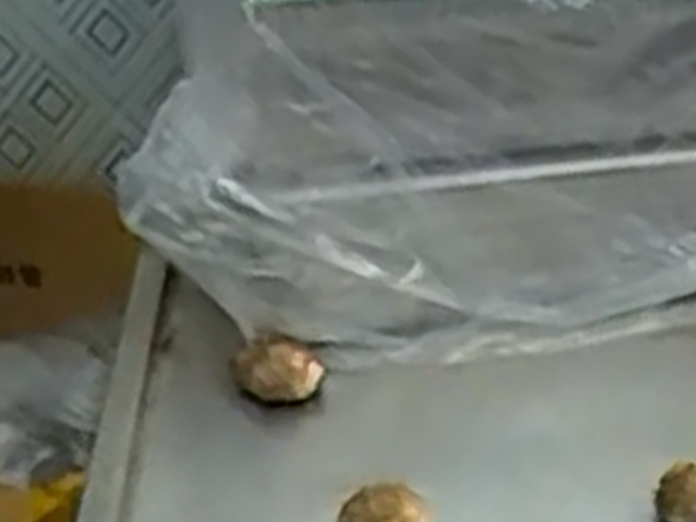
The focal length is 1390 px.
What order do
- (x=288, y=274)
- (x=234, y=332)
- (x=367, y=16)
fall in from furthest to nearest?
(x=234, y=332), (x=288, y=274), (x=367, y=16)

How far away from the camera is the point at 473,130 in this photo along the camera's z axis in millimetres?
781

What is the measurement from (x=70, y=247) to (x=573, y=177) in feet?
2.630

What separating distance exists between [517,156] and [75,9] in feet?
2.319

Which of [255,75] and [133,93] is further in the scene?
[133,93]

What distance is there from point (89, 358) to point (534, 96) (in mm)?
739

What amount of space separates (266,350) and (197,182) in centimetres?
11.5

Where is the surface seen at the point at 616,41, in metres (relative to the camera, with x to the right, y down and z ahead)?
(0.148, -0.122, 0.757)

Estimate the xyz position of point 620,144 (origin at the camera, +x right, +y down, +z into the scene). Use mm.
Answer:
(160, -69, 806)

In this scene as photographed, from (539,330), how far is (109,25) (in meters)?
0.700

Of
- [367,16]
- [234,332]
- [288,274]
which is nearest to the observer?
[367,16]

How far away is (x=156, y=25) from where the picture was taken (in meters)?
1.402

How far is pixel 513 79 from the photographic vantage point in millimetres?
760

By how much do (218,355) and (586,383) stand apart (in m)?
0.232

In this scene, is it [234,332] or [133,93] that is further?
[133,93]

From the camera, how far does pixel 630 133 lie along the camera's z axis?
2.630 ft

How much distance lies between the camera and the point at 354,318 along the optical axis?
0.843m

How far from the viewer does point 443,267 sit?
2.602 ft

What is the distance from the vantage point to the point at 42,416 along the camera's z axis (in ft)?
4.361

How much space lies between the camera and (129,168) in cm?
80.6

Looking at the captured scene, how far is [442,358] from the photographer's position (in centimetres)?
87.1

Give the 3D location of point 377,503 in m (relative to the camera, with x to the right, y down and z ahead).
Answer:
(0.016, 0.128, 0.740)

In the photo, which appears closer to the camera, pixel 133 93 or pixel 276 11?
pixel 276 11
